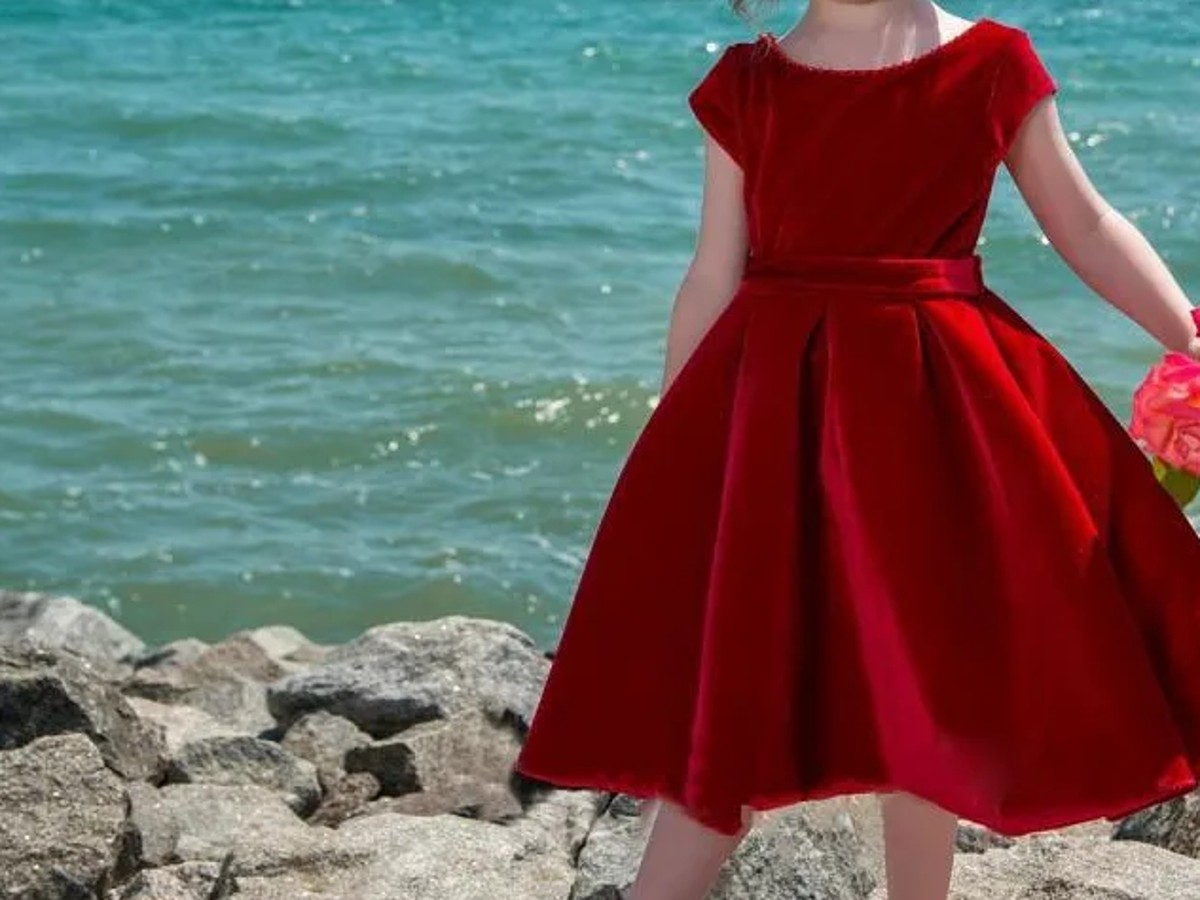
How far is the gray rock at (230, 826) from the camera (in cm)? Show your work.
Opposite edges: (132, 835), (331, 832)
True size ≈ 34.2 cm
Size in pixels = √((331 - 132)² + (835 - 832)²) = 199 px
Focal length ≈ 2410 px
Distance from the camera = focal length × true size / size in pixels = 2410 × 34.2 / 199 = 414.2 cm
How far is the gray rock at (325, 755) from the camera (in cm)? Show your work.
Opposite edges: (293, 722), (347, 775)
True size ≈ 15.6 cm
Size in pixels = √((347 - 293)² + (775 - 722)²) = 76 px
Distance from the camera = focal length × true size / size in pixels = 2410 × 15.6 / 76 = 494.7 cm
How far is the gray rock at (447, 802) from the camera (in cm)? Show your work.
Opposite edges: (379, 798), (524, 810)
True size ≈ 27.5 cm
Size in pixels = √((524 - 379)² + (810 - 798)²) = 145 px
Distance from the camera = focal length × true size / size in pixels = 2410 × 27.5 / 145 = 457.1 cm
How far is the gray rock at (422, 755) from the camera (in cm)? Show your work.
Opposite edges: (345, 762), (521, 746)
True size ≈ 34.8 cm
Size in pixels = √((521 - 345)² + (762 - 746)²) = 177 px
Distance from the camera = focal length × true size / size in pixels = 2410 × 34.8 / 177 = 473.8 cm
